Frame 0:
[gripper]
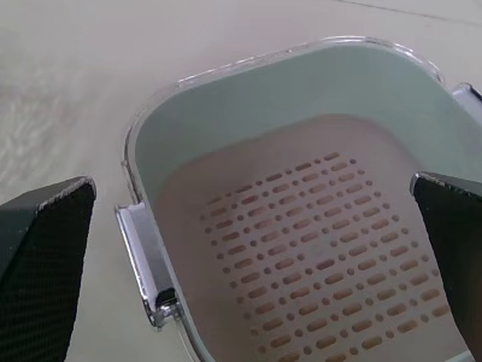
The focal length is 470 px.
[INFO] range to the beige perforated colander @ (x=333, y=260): 23cm.
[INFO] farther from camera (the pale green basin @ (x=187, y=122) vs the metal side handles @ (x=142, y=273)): The pale green basin.
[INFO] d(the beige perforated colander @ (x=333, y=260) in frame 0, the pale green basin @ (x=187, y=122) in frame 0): 10cm.
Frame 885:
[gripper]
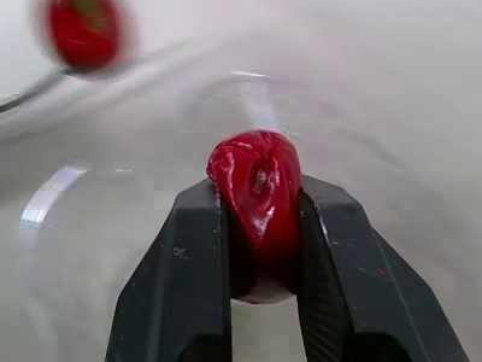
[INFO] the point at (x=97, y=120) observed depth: 32cm.
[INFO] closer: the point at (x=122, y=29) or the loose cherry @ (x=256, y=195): The loose cherry @ (x=256, y=195).
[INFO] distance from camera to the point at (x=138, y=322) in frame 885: 6cm.
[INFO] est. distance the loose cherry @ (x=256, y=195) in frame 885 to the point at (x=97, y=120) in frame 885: 26cm.
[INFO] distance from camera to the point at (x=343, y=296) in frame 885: 6cm.
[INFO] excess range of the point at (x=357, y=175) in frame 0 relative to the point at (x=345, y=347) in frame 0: 4cm.
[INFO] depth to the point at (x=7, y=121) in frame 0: 30cm.
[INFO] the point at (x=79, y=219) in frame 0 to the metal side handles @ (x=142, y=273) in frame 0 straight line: 7cm.
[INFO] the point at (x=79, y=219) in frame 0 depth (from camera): 9cm.
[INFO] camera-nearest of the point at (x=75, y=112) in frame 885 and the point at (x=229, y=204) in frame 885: The point at (x=229, y=204) in frame 885.
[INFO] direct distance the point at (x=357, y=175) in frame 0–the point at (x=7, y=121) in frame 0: 22cm.
